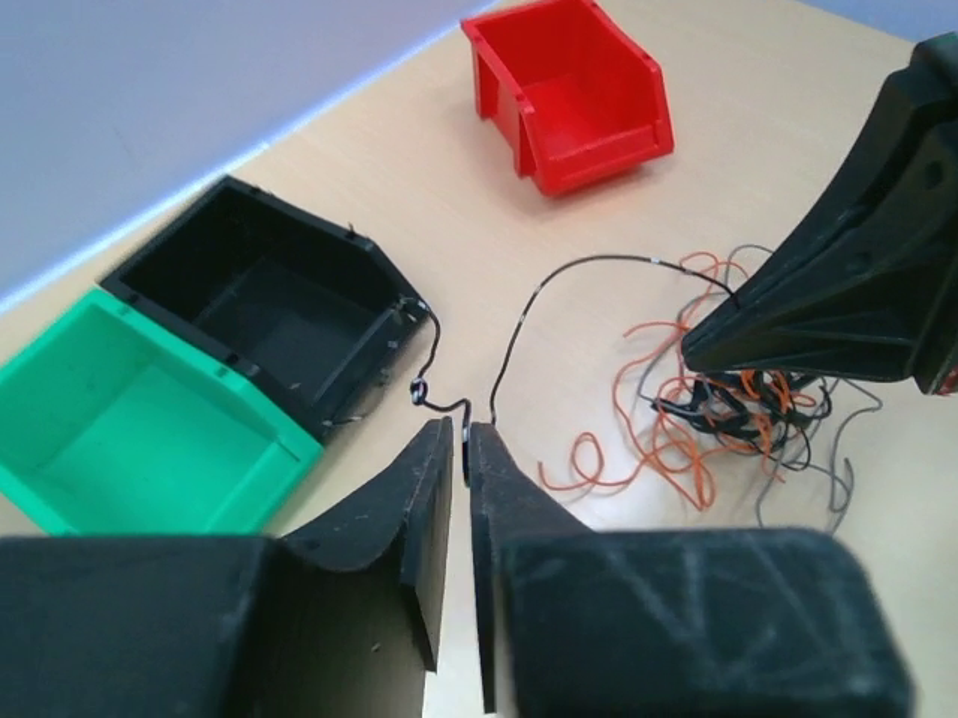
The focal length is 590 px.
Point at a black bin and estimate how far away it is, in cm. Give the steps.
Pixel: (294, 299)
Edge pixels: (174, 219), (387, 370)
Span in the image = √((387 − 174)² + (370 − 219)²) = 261 px
Actual span ≈ 18.4 cm
Distance from the camera = focal length × actual span / span in the image = 590 × 18.4 / 261 = 41.6 cm
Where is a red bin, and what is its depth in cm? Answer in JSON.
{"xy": [574, 93], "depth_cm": 57.1}
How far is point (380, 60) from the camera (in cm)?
61.0
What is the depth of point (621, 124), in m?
0.528
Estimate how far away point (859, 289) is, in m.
0.201
